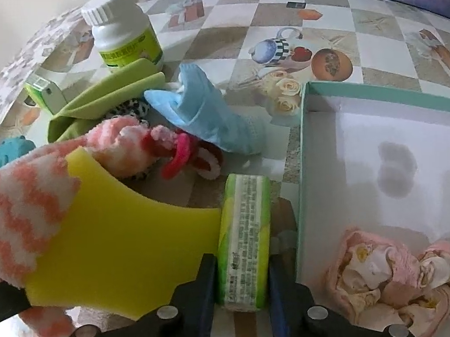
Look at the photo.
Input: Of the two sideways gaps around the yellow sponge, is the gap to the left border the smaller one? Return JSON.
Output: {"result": "yes"}
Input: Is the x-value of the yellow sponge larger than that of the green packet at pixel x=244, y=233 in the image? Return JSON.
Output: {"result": "no"}
